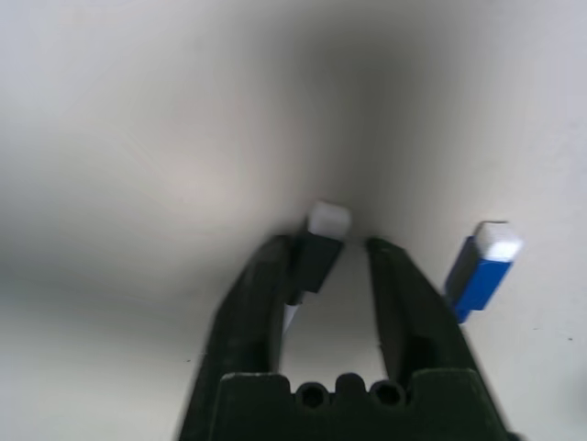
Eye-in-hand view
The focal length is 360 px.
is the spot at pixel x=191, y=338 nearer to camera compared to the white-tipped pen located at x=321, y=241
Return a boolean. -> False
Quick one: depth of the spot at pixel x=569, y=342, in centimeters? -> Around 14 cm
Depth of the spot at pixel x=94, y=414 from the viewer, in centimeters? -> Around 19 cm
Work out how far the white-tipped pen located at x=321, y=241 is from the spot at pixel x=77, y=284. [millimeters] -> Around 91 mm
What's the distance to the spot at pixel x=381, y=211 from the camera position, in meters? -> Around 0.11 m
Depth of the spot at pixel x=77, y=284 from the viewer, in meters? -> Around 0.13 m
